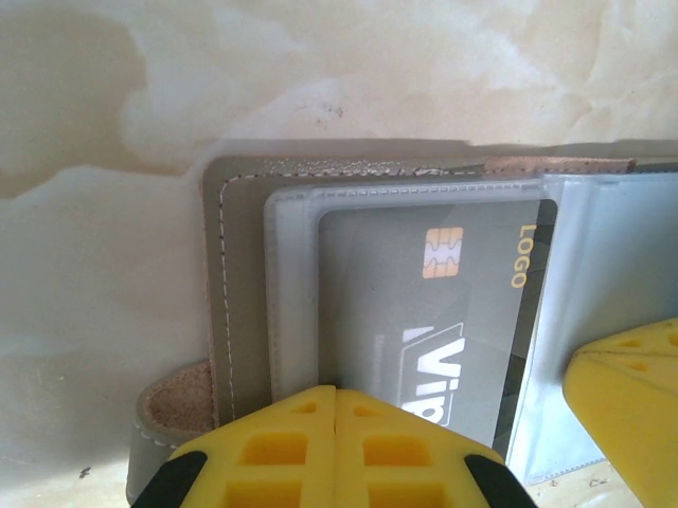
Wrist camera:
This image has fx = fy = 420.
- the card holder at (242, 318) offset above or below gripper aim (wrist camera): Up: 2.5 cm.
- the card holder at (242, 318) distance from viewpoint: 8.2 cm.
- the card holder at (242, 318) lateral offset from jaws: Left: 1.9 cm.
